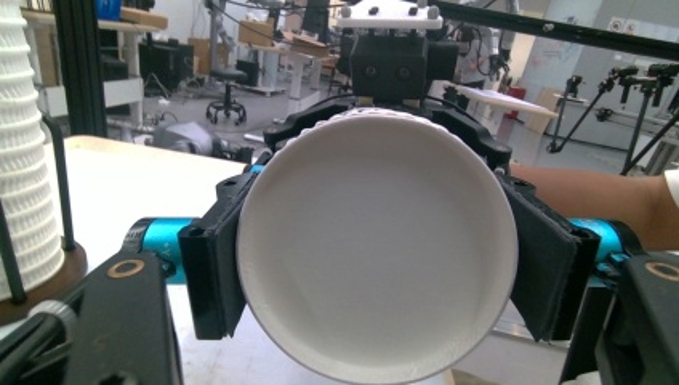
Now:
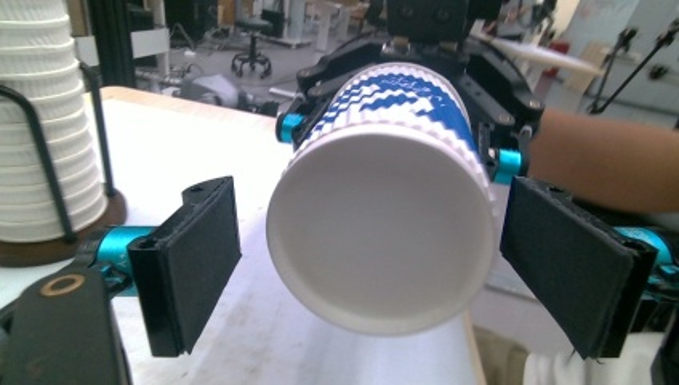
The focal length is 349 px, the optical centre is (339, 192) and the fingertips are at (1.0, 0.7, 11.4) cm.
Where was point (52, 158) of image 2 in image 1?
[5, 212]
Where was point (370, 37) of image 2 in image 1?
[336, 100]
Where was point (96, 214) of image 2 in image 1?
[52, 270]
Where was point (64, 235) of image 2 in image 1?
[12, 296]
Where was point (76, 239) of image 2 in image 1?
[25, 299]
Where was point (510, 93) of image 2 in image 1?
[477, 139]
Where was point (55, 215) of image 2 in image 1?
[4, 274]
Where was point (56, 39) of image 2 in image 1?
[19, 93]
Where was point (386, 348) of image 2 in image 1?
out of view
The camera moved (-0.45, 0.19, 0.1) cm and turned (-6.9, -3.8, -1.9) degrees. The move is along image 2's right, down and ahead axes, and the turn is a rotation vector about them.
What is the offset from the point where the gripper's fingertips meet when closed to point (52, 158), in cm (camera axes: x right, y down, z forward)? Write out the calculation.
In image 1: (5, 212)
Lens distortion: small
With the camera's turn undone = (5, 212) rotated by (6.9, 3.8, 1.9) degrees = (46, 160)
Parallax in x = 46 - 52 = -6 px, too small to triangulate
Estimated depth ≈ 22.8 cm
Right of the camera ≈ -19.0 cm
Down from the camera ≈ -2.3 cm
From the fingertips = (right, down, depth) - fingertips = (-19.0, -2.3, 22.8) - (1.0, 0.7, 11.4) = (-20.0, -3.0, 11.4) cm
Between the fingers? no
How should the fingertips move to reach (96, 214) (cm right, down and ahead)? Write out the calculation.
In image 1: (52, 270)
Lens distortion: small
With the camera's turn undone = (52, 270) rotated by (6.9, 3.8, 1.9) degrees = (92, 216)
Parallax in x = 92 - 96 = -4 px, too small to triangulate
Estimated depth ≈ 28.3 cm
Right of the camera ≈ -19.9 cm
Down from the camera ≈ 1.8 cm
From the fingertips = (right, down, depth) - fingertips = (-19.9, 1.8, 28.3) - (1.0, 0.7, 11.4) = (-20.9, 1.1, 16.9) cm
Between the fingers? no
